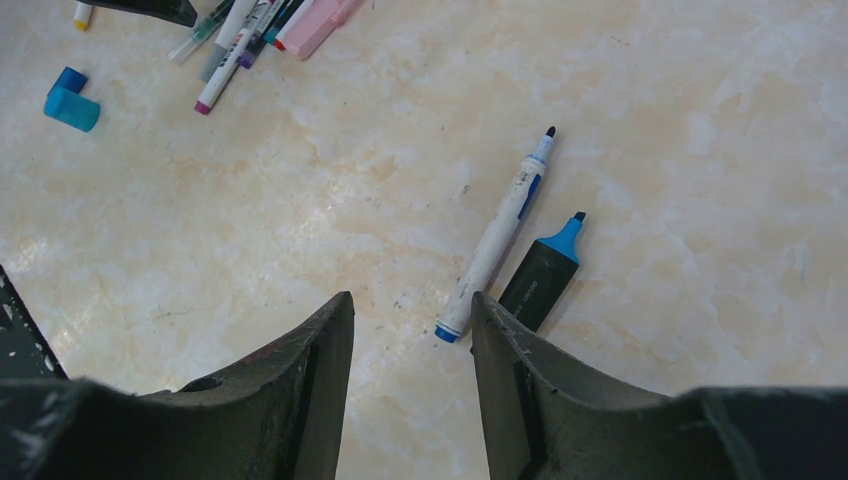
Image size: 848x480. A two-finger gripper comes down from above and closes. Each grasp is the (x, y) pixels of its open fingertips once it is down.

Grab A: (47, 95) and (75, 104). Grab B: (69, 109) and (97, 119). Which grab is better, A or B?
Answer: B

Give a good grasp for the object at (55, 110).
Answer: [[52, 128], [114, 100]]

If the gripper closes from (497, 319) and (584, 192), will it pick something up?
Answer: Yes

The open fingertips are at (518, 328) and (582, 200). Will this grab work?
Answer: Yes

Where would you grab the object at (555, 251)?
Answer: [[513, 240], [591, 287]]

